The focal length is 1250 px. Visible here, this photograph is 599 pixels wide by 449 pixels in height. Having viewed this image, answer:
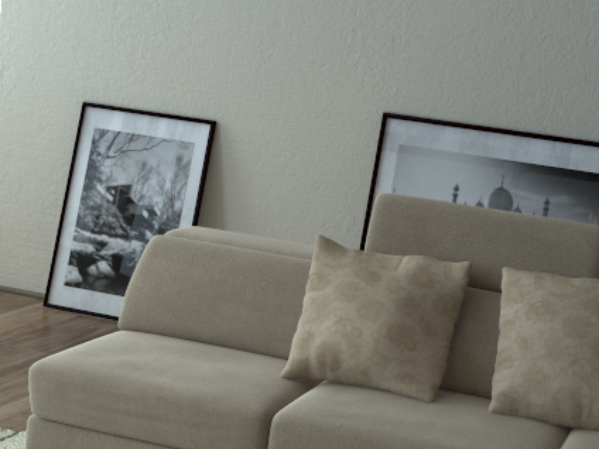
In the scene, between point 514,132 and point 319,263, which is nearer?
point 319,263

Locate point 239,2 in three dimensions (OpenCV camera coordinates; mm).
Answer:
(-279, -1040, 5863)

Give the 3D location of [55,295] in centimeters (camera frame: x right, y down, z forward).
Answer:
(-115, 33, 615)

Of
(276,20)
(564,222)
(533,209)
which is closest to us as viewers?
(564,222)

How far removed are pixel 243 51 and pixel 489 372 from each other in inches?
99.0

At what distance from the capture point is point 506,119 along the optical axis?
17.9ft

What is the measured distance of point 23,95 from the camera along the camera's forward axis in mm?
6314

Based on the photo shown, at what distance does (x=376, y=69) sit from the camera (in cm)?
566

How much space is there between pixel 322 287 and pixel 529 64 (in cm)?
192

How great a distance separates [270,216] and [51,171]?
1.16 meters

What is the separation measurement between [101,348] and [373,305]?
2.83ft

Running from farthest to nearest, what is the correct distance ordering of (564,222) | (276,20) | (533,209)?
(276,20), (533,209), (564,222)

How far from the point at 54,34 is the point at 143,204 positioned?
96cm

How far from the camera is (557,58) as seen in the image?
17.6 feet

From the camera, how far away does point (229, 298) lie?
4.21 meters

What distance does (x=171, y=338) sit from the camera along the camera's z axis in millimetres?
4240

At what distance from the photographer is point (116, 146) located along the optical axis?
6107mm

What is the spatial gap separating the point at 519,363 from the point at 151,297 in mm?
1287

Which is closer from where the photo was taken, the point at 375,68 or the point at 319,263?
the point at 319,263

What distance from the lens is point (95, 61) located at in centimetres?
616

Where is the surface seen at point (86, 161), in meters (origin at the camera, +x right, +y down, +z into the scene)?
(-1.01, -0.31, 6.15)

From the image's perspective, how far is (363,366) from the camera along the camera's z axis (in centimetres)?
382

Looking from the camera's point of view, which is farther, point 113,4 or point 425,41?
point 113,4
